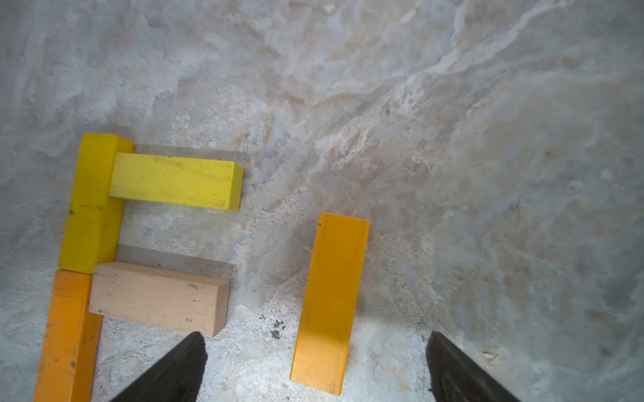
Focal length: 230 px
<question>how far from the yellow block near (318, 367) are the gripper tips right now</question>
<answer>42 mm</answer>
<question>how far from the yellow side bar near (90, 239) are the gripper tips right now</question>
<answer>169 mm</answer>
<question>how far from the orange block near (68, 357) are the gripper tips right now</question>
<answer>182 mm</answer>
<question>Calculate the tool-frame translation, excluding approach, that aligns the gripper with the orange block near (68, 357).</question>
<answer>left 167 mm / down 63 mm</answer>
